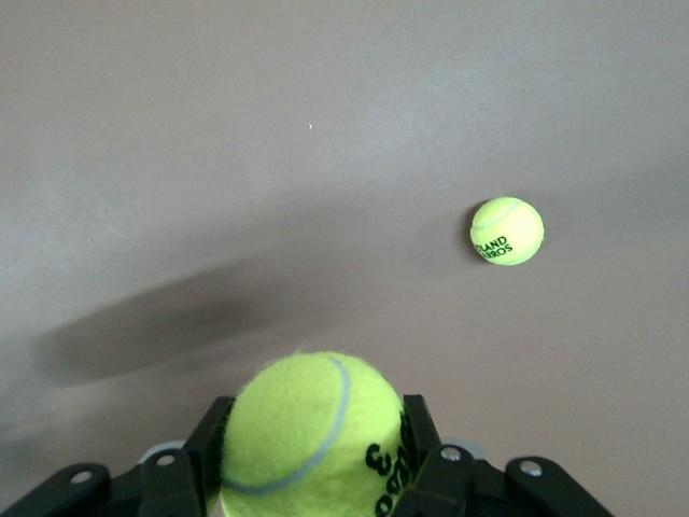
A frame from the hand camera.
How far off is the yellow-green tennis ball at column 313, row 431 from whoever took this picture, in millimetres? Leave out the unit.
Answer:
114
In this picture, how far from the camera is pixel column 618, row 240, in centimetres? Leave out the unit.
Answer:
45
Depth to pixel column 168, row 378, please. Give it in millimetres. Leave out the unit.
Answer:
479
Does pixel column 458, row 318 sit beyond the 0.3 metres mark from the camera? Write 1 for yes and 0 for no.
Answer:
1
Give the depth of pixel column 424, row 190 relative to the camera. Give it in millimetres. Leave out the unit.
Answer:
439
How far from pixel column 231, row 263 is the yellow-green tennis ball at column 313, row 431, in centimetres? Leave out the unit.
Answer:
36
